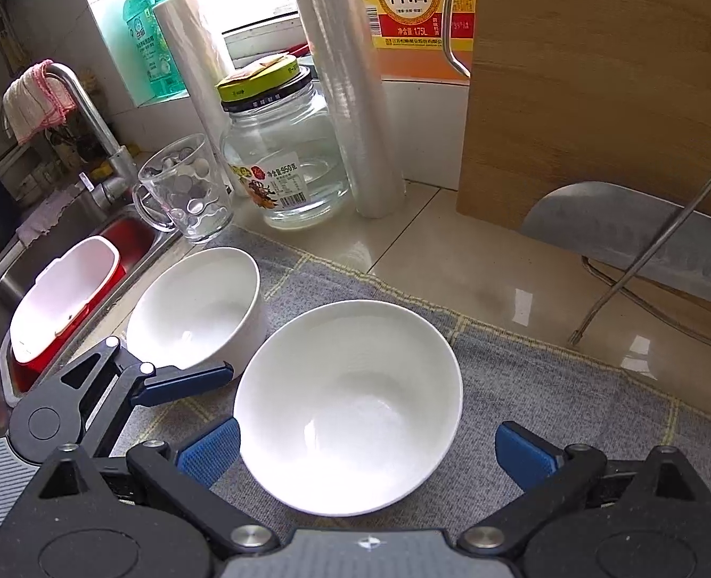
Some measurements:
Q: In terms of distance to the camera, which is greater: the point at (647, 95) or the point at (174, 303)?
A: the point at (174, 303)
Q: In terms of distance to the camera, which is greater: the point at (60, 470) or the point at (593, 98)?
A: the point at (593, 98)
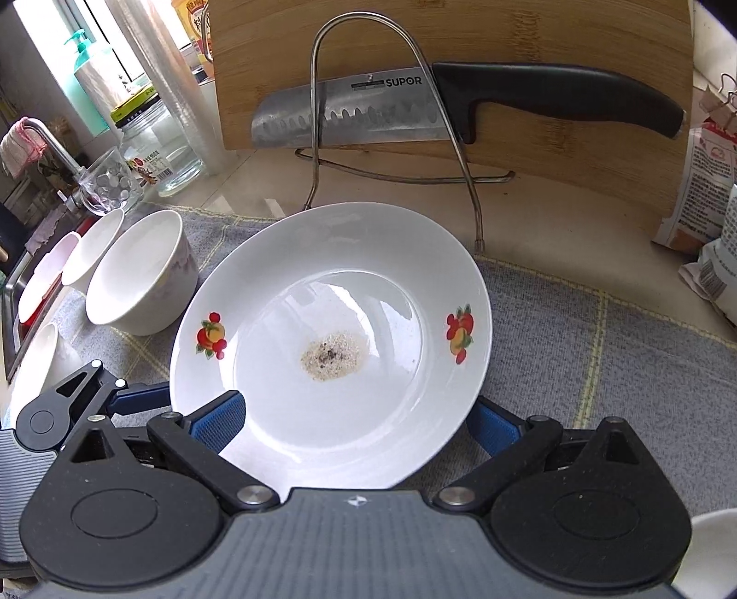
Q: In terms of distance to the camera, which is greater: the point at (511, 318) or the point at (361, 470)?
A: the point at (511, 318)
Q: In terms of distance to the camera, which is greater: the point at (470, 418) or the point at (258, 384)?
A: the point at (258, 384)
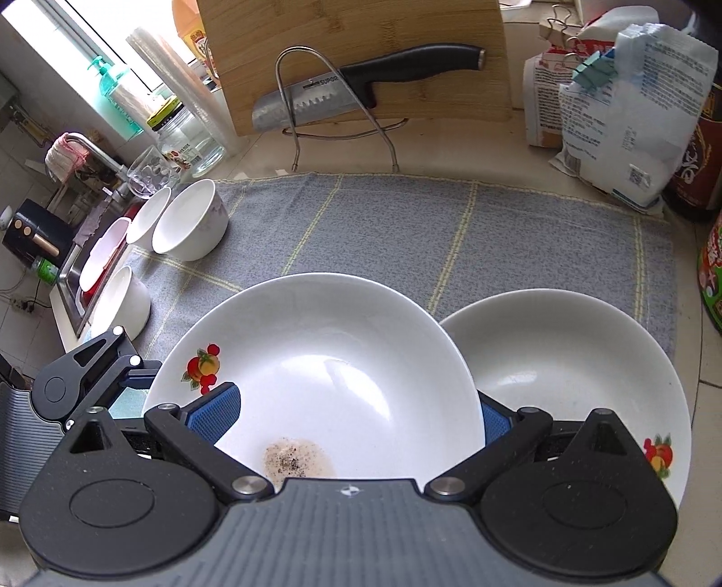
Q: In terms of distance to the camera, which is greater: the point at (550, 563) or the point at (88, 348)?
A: the point at (88, 348)
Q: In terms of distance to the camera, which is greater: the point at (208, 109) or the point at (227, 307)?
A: the point at (208, 109)
